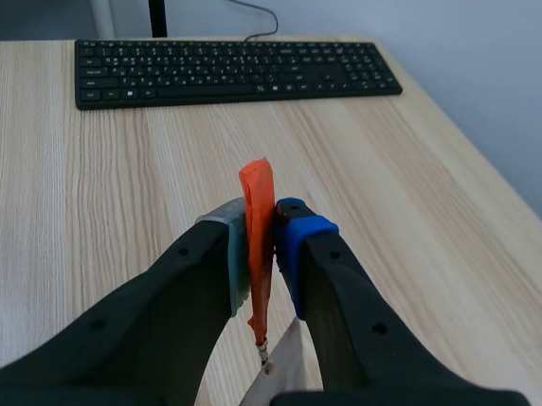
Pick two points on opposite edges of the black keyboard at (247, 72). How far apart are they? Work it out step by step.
Actual size ≈ 41.0 cm
Opposite edges: (75, 75), (389, 71)
Apparent size = √((389 - 75)² + (75 - 71)²) = 314 px
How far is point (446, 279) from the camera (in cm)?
35.1
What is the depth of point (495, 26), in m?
0.55
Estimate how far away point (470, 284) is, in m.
0.35
